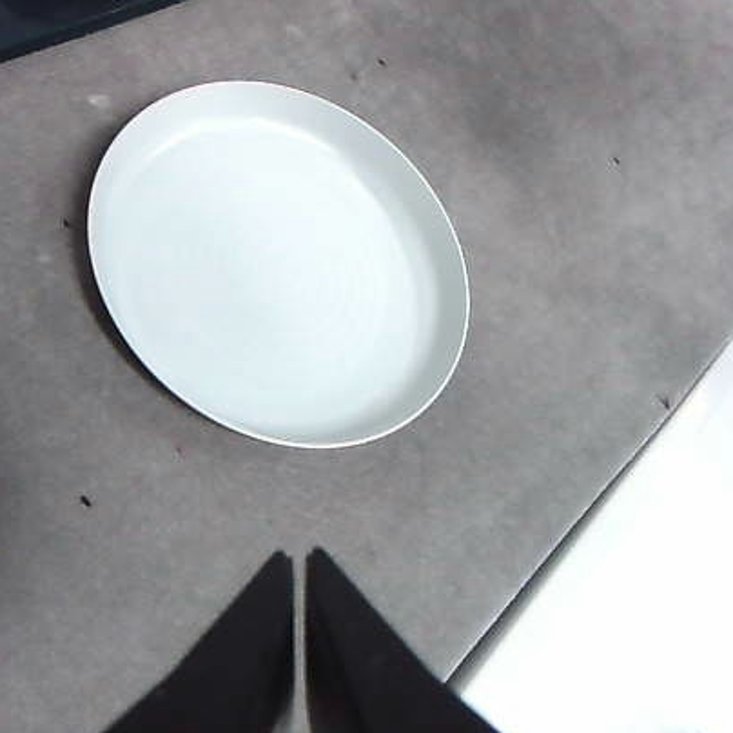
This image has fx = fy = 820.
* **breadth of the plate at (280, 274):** 19 cm.
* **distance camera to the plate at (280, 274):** 39 cm.
